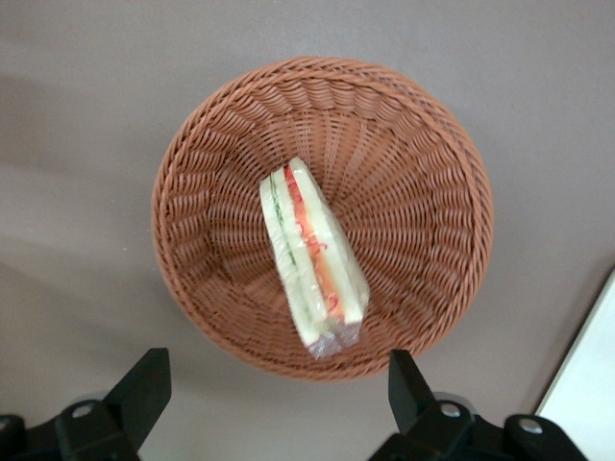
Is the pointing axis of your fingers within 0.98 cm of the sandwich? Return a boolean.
False
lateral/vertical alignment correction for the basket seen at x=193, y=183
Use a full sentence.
To face the basket head-on, the hand should translate 9.1 cm to the left and 6.9 cm up.
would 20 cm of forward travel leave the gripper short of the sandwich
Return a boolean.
False
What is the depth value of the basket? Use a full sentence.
The camera sees the basket at a depth of 33.3 cm.
